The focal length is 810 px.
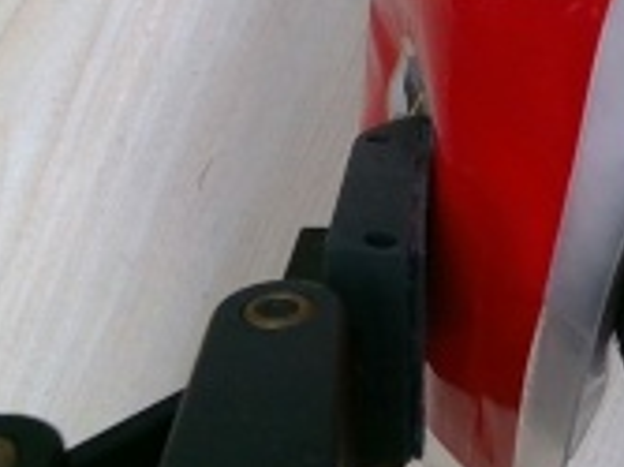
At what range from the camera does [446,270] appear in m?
0.098

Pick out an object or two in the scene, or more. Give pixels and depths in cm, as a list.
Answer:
- bag (517,117): 8.6 cm

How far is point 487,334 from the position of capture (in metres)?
0.096

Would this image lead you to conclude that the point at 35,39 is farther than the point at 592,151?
Yes

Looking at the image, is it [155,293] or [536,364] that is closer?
[536,364]

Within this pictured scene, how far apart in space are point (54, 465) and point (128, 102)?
187 mm

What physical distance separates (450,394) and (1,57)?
7.62 inches

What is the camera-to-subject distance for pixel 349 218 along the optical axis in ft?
0.288

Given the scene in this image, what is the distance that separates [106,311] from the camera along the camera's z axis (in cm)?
23.6

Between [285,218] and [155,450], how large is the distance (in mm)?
159

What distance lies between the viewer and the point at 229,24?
9.54 inches

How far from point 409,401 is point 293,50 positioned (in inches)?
6.65

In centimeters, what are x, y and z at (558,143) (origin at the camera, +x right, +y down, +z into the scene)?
(2.7, -1.0, 8.4)

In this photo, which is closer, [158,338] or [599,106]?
[599,106]

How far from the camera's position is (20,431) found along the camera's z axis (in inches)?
2.72

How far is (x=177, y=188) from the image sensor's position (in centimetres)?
23.8

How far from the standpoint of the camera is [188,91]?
0.791 feet

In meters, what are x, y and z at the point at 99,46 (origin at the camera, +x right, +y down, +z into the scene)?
(-0.060, -0.054, 0.246)
